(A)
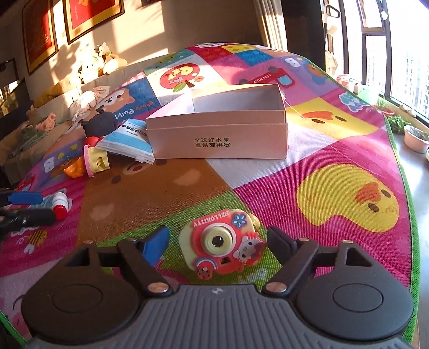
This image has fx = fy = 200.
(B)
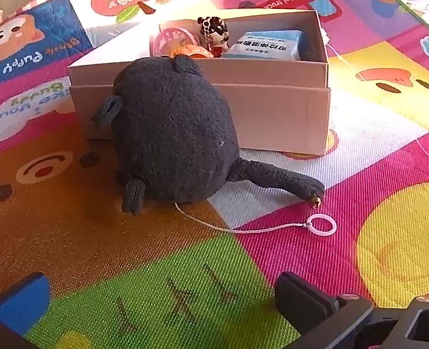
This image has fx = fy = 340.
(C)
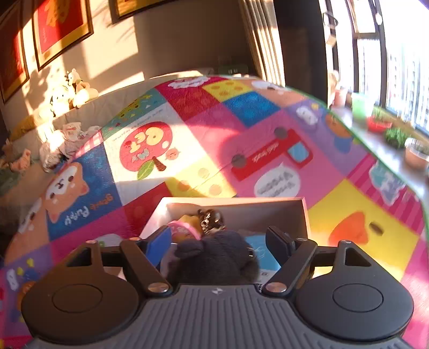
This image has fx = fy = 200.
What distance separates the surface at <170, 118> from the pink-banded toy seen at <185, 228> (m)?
0.281 meters
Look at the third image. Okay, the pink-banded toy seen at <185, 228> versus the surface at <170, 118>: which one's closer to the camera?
the pink-banded toy seen at <185, 228>
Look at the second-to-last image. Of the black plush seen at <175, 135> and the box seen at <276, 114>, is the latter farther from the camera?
yes
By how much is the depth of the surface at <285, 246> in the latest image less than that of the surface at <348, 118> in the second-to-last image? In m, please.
0.181 meters
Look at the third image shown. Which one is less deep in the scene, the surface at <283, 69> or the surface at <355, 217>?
the surface at <355, 217>
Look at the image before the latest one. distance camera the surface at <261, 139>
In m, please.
0.242 meters
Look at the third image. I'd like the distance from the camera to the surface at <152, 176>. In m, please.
0.375 meters
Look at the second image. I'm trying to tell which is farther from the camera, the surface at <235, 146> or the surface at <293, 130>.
the surface at <293, 130>
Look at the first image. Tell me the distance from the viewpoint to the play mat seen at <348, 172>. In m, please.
0.210 meters
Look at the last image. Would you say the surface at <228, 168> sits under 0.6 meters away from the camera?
yes
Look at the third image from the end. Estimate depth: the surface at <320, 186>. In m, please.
0.202 meters
